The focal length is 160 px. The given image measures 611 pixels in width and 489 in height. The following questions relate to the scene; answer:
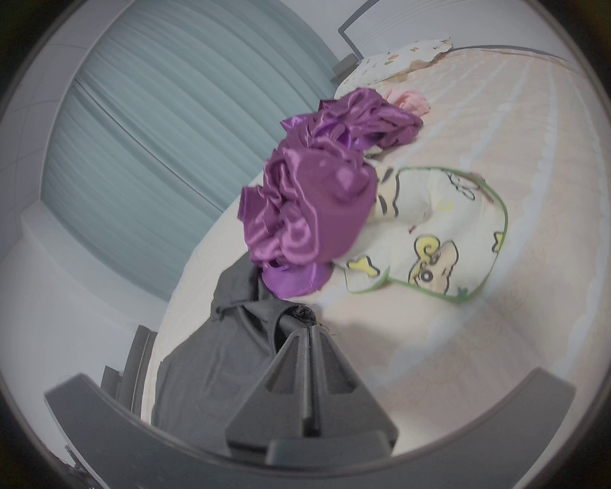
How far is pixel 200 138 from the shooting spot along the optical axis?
3.476ft

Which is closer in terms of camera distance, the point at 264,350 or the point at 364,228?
the point at 364,228

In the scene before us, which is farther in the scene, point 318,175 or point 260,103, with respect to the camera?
point 260,103

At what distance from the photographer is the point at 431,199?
9.9 cm

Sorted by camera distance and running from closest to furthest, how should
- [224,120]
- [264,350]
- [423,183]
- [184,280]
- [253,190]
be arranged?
[423,183] < [264,350] < [253,190] < [184,280] < [224,120]

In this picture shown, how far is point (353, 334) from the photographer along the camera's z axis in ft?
0.364

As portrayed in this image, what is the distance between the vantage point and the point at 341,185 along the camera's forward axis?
9.0cm

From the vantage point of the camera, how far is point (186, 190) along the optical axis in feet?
4.083

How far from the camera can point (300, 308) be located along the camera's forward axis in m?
0.121

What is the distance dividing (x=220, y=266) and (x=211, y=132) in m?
1.277

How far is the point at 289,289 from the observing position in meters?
0.167

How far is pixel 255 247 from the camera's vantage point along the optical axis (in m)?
0.149

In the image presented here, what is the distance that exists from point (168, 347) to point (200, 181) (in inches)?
52.03

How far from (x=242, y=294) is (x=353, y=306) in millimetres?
131

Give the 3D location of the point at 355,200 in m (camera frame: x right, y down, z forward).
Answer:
(0.028, -0.025, 0.089)

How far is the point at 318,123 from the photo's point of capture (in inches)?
8.11

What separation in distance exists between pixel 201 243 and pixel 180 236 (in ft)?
2.205

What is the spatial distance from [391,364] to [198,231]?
5.923 ft

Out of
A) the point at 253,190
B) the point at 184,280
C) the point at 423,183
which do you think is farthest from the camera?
the point at 184,280

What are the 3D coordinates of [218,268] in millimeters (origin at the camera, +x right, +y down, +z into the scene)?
(-237, 64, 416)

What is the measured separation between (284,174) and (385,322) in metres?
0.141

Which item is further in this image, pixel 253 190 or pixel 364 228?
pixel 253 190

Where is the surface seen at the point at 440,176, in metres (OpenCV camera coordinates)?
(0.105, -0.053, 0.099)
